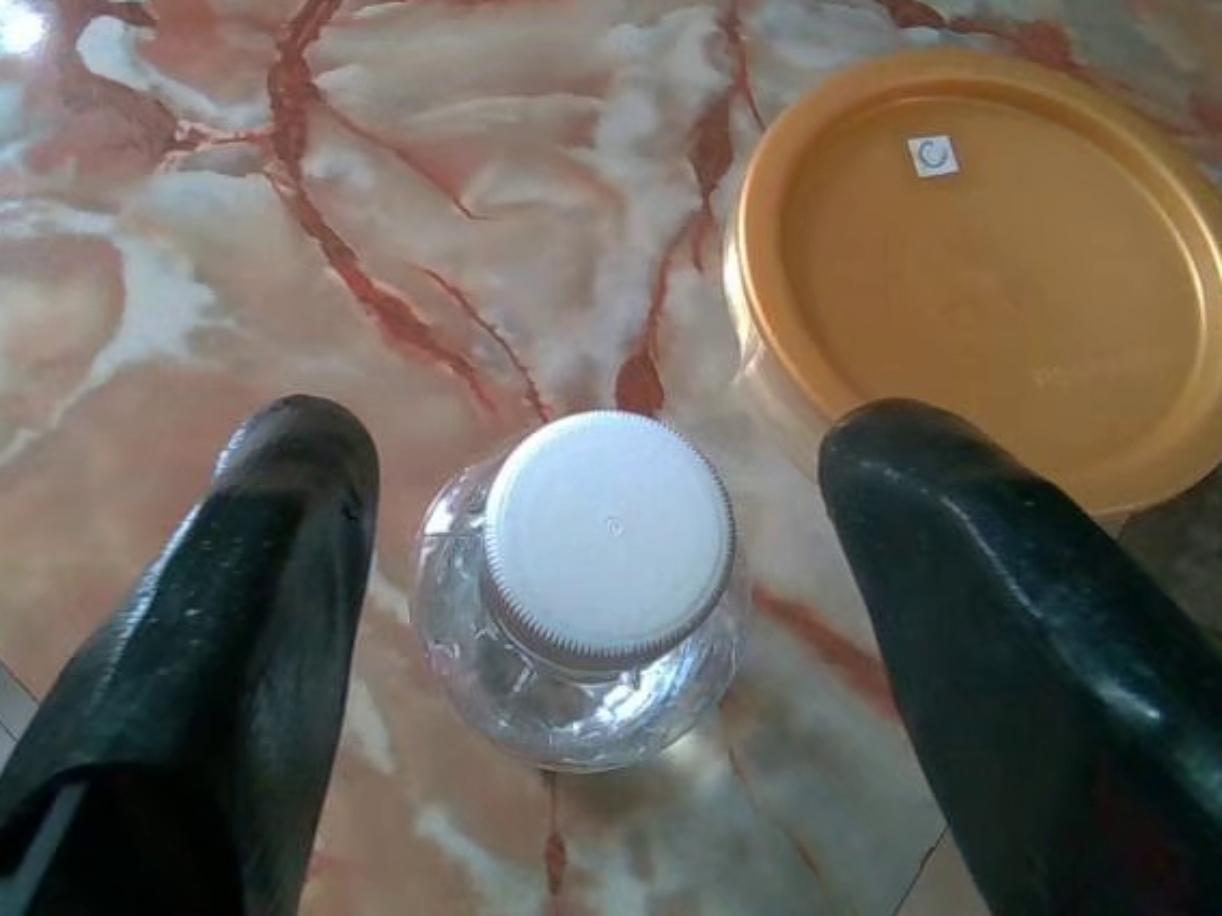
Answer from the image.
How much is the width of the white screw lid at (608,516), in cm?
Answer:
To fit around the white screw lid at (608,516), the fingers should spread 2.8 cm.
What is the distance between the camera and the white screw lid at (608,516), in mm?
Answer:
The camera sees the white screw lid at (608,516) at a depth of 102 mm.
